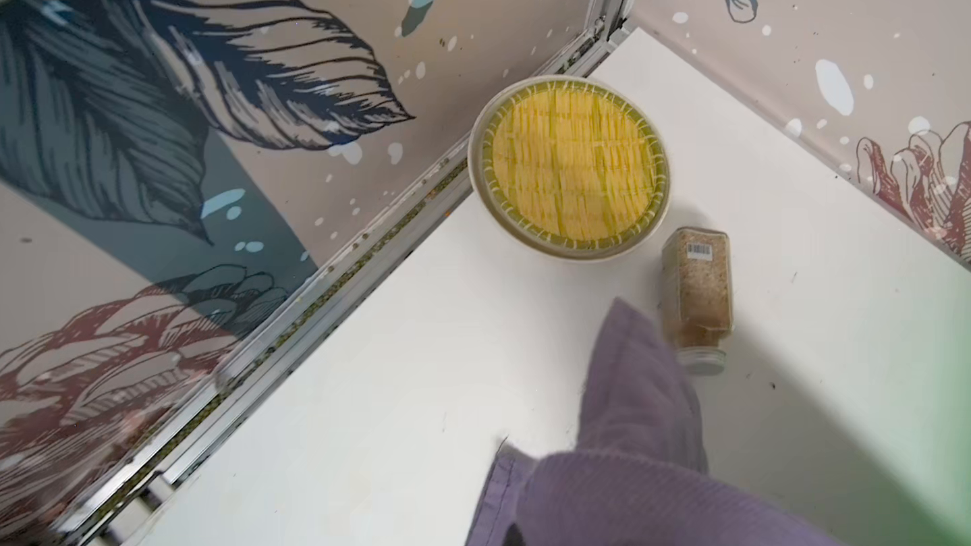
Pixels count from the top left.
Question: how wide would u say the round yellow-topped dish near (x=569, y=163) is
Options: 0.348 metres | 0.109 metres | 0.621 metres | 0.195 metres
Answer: 0.195 metres

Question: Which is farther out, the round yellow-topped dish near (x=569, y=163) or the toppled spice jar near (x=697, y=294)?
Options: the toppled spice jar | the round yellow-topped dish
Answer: the round yellow-topped dish

